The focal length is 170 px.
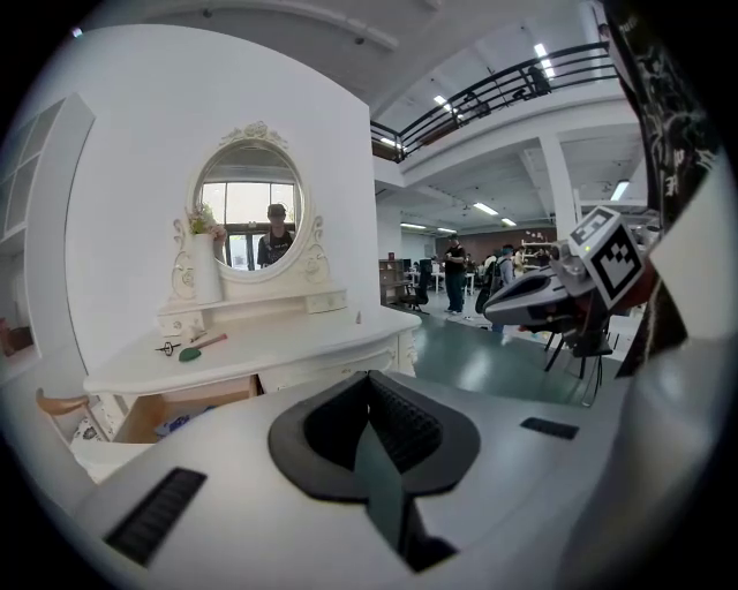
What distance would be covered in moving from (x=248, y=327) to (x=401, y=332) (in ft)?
1.652

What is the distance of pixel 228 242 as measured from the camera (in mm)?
591

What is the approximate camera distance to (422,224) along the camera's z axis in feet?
16.105

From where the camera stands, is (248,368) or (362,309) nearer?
(248,368)

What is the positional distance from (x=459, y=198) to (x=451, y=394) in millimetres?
5305

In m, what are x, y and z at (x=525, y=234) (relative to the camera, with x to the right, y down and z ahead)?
(5.502, -1.938, 4.650)

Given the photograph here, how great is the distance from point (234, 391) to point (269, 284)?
0.445m

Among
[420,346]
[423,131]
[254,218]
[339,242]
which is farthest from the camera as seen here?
[423,131]

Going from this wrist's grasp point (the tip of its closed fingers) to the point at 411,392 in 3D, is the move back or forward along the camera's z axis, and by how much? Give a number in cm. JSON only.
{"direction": "back", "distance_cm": 3.2}

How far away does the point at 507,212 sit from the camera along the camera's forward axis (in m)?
4.651

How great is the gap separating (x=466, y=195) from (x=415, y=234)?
5.837 feet

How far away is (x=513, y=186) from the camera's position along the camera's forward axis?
285.2 centimetres

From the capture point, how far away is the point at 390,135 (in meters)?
2.864

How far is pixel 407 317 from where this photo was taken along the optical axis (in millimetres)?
570

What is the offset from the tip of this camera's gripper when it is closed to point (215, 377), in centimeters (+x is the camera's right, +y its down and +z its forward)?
(-31.4, 12.3, 15.1)

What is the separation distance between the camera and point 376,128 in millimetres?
2631

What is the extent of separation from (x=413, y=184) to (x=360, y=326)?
11.298ft

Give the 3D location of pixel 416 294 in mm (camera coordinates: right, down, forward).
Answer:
(1042, 92, 3549)

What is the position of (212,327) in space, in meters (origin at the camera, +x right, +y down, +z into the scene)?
(-0.549, 0.135, 0.491)

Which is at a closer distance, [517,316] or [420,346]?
[517,316]

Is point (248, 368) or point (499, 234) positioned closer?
point (248, 368)

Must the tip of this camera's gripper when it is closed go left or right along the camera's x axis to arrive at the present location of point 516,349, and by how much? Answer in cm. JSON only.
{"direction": "right", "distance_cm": 175.8}

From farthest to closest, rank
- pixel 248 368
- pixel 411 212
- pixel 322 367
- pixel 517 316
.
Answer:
pixel 411 212 > pixel 322 367 > pixel 248 368 > pixel 517 316

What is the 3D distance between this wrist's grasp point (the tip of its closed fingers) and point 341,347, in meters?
0.313

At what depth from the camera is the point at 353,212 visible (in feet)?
2.844

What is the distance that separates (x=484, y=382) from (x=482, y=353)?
54.0 cm

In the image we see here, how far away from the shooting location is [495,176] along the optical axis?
8.604 ft
